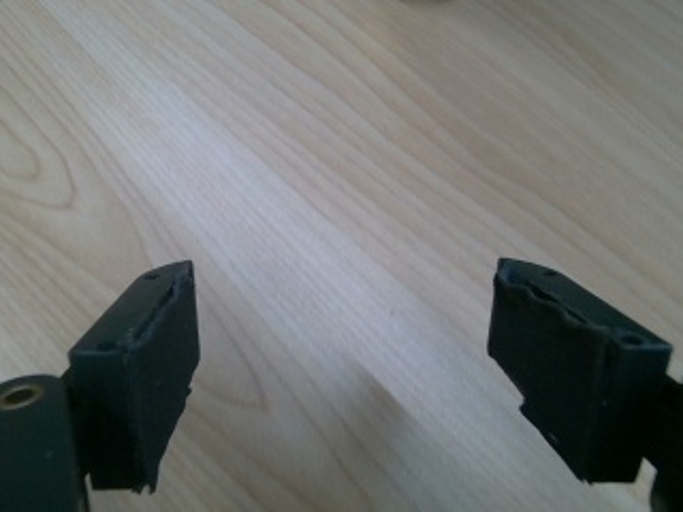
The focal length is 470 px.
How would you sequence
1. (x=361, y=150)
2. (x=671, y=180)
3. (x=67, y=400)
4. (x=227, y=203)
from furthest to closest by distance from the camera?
1. (x=671, y=180)
2. (x=361, y=150)
3. (x=227, y=203)
4. (x=67, y=400)

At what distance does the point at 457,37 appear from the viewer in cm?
21.7

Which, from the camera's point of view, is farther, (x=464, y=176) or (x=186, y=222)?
(x=464, y=176)

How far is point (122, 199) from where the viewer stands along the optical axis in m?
0.130

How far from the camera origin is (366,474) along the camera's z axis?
0.115 m

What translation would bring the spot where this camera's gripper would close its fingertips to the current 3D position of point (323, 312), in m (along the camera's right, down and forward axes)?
(-0.006, 0.010, 0.020)

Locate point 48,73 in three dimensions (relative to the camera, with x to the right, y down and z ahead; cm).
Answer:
(-9.6, -6.0, 14.4)

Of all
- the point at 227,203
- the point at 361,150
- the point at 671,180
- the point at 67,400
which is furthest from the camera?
the point at 671,180

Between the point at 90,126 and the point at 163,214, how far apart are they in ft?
0.128

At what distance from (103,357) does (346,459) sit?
7.4 centimetres

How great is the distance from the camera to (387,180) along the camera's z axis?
16.3cm

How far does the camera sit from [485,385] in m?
0.136

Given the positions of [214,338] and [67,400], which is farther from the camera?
[214,338]

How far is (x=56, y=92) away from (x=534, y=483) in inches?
7.17

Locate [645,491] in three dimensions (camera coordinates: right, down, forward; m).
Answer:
(0.074, 0.058, 0.118)

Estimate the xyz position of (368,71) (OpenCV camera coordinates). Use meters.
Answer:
(0.010, -0.074, 0.187)

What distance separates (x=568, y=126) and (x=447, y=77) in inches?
2.25

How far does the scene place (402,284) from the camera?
0.474 ft

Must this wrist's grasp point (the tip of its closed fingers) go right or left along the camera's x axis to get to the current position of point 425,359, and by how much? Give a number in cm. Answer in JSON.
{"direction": "right", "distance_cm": 2.4}

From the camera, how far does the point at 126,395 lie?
2.41 inches

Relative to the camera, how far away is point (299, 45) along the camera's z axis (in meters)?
0.184

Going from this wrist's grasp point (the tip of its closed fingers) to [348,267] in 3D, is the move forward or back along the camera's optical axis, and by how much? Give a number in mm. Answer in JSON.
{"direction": "forward", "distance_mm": 29}

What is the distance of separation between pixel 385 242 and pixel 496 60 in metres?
0.121

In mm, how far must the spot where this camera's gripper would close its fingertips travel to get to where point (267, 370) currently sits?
31

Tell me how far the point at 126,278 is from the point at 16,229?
32 mm

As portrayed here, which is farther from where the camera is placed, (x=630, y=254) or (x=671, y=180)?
(x=671, y=180)

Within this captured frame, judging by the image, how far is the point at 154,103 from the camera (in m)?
0.150
